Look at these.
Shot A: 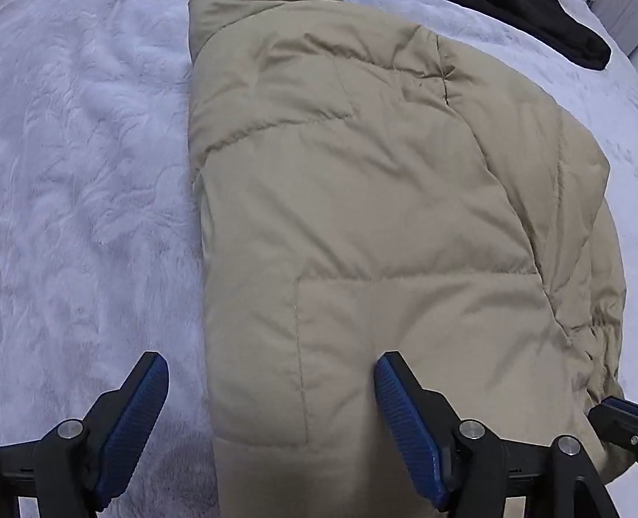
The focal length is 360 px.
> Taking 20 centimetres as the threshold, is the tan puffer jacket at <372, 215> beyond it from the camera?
No.
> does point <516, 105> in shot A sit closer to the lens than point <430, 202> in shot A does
No.
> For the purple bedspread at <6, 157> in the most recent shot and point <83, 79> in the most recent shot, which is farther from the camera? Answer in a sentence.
Of the purple bedspread at <6, 157> in the most recent shot and point <83, 79> in the most recent shot, the one farther from the camera is point <83, 79> in the most recent shot.
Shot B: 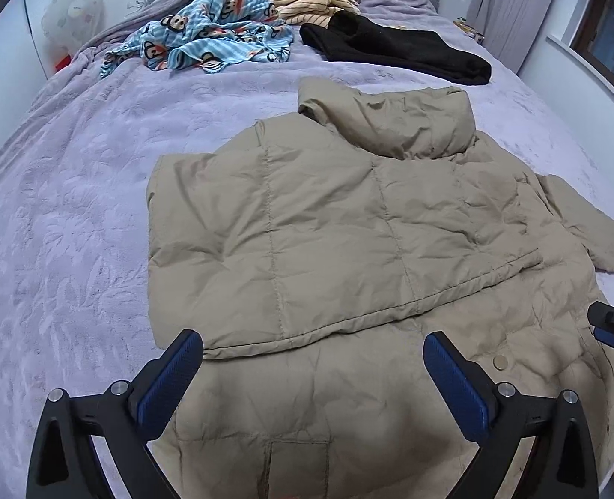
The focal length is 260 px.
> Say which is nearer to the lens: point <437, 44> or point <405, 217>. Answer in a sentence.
Of point <437, 44> and point <405, 217>, the lower depth value goes to point <405, 217>.
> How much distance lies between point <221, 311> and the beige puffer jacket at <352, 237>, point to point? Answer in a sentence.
From point <221, 311> to the beige puffer jacket at <352, 237> it is 10.5 centimetres.
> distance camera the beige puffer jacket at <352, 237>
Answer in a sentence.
In camera coordinates, the beige puffer jacket at <352, 237> has a depth of 19.3 centimetres.
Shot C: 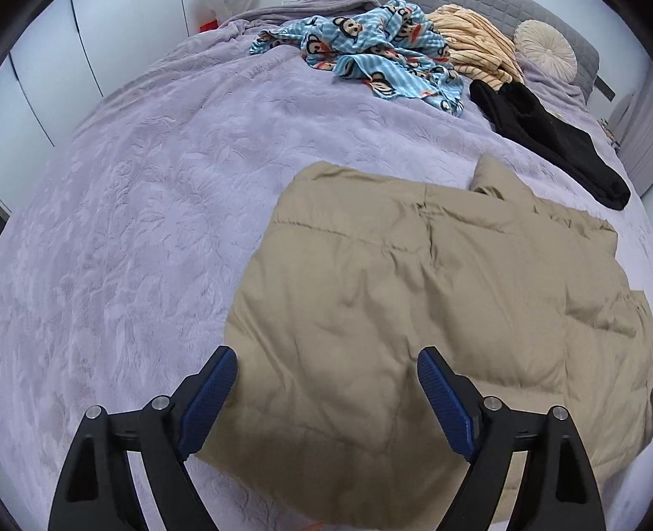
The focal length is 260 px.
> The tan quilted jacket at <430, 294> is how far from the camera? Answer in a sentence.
The tan quilted jacket at <430, 294> sits 13.4 centimetres from the camera.
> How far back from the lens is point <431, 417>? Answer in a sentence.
Looking through the camera, point <431, 417> is about 10.6 centimetres away.
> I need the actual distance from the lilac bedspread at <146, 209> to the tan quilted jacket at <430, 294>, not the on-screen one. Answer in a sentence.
A string stretched from the lilac bedspread at <146, 209> to the tan quilted jacket at <430, 294> would measure 27.4 centimetres.
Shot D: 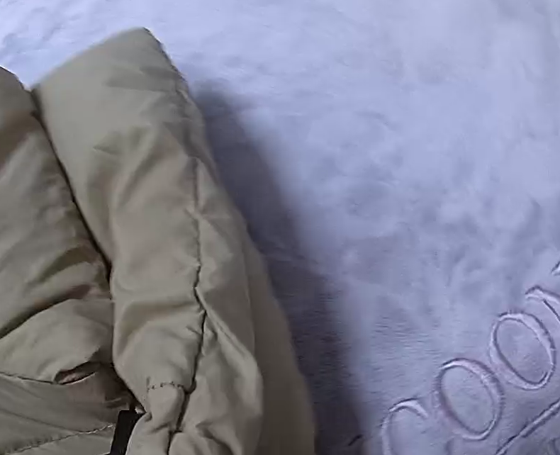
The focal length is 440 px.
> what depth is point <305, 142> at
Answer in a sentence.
Relative to the camera, point <305, 142> sits at a depth of 21.5 centimetres.
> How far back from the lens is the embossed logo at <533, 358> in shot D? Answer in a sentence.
The photo places the embossed logo at <533, 358> in shot D at a depth of 14.7 centimetres.
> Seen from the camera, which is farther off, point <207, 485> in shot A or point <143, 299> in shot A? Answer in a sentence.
Between point <207, 485> in shot A and point <143, 299> in shot A, the object deeper in the scene is point <143, 299> in shot A.
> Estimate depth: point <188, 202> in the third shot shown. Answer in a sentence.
Point <188, 202> in the third shot shown appears at a camera distance of 23.3 centimetres.
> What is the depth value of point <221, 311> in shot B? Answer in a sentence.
The range from the camera to point <221, 311> in shot B is 15.3 centimetres.
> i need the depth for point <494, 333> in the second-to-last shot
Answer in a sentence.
Relative to the camera, point <494, 333> in the second-to-last shot sits at a depth of 11.6 centimetres.
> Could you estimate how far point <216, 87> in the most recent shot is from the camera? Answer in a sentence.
The distance between the lens and point <216, 87> in the most recent shot is 24.5 centimetres.
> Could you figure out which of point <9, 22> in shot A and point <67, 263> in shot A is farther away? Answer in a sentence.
For point <9, 22> in shot A versus point <67, 263> in shot A, the deeper object is point <9, 22> in shot A.
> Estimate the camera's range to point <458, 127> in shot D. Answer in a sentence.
The z-distance from the camera to point <458, 127> in shot D is 20.2 centimetres.
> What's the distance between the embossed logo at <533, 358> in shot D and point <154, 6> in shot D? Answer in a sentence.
The vector from the embossed logo at <533, 358> in shot D to point <154, 6> in shot D has a length of 32.7 centimetres.
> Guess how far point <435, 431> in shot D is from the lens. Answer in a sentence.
The camera sees point <435, 431> in shot D at a depth of 14.1 centimetres.
